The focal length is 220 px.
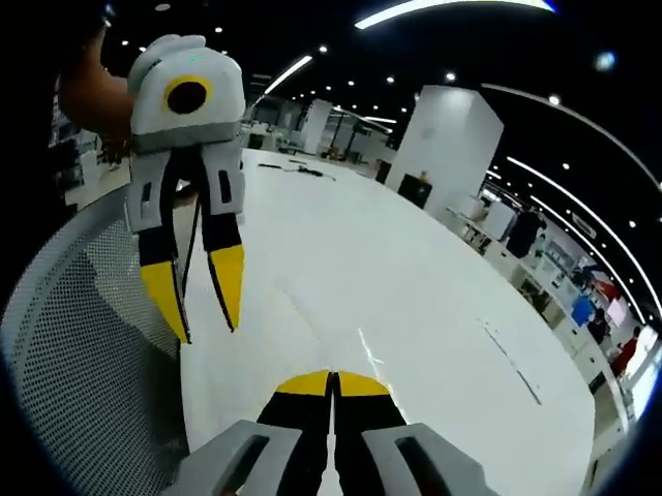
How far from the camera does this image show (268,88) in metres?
4.396

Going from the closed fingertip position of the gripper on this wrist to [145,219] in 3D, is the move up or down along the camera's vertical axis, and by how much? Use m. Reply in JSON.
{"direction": "up", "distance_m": 0.082}

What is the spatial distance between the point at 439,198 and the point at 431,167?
0.395m

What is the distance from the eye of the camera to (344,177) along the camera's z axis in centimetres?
132.0

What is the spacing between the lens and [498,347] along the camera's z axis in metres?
0.367

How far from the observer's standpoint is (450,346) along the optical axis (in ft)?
1.087

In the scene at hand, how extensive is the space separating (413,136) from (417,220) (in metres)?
1.992

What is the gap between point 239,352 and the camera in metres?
0.214

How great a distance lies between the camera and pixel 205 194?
4.60 inches

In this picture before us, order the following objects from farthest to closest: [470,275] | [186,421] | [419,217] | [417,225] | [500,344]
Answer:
[419,217], [417,225], [470,275], [500,344], [186,421]

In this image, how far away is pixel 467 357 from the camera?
31.8cm

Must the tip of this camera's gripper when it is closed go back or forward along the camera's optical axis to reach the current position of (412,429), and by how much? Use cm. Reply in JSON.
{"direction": "back", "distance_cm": 7.7}

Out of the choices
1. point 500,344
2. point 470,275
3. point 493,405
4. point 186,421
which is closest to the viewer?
point 186,421

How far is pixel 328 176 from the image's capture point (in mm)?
1166

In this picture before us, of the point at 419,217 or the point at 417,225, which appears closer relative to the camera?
the point at 417,225

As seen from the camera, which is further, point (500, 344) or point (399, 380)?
point (500, 344)

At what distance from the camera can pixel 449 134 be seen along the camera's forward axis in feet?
6.719

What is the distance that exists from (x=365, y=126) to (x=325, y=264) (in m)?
5.452

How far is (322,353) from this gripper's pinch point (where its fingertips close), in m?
0.137

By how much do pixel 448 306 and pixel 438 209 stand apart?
236.5 centimetres

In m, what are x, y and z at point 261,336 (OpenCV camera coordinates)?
(-0.083, 0.086, 0.243)

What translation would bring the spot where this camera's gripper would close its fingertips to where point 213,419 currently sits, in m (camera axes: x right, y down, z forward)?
(-0.119, 0.087, 0.015)

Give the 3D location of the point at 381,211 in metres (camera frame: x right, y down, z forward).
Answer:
(0.213, -0.226, 0.893)

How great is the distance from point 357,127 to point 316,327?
5.635 m

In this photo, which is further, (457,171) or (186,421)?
(457,171)

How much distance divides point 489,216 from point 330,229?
2.136 m

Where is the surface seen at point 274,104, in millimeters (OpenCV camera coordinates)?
(-1548, -4406, 4703)
